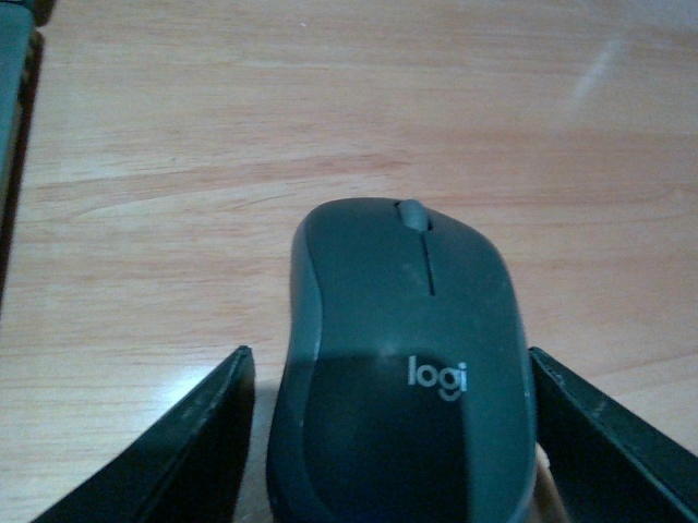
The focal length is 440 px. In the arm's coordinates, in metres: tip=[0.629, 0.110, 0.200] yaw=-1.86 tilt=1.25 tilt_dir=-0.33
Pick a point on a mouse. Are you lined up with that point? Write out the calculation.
Mouse: at (404, 284)
Spot straight below the gripper: (383, 364)
Offset right in the image ≈ 0.001 m
Offset up in the image ≈ 0.010 m
Image right, in the arm's axes = (cos(yaw), sin(yaw)) = (cos(-1.86), sin(-1.86)) = (-0.285, -0.958)
Image up, in the arm's axes = (-sin(yaw), cos(yaw)) = (0.958, -0.285)
Move = offset right × image right + offset up × image up = 0.001 × (-0.285, -0.958) + 0.010 × (0.958, -0.285) = (0.009, -0.004) m
Target = tip + move = (0.629, 0.110) + (0.009, -0.004) = (0.638, 0.106) m
Distance to move = √(0.009² + (-0.004)²) = 0.010 m
Lined up (within 0.02 m)? 0.010 < 0.02, so yes
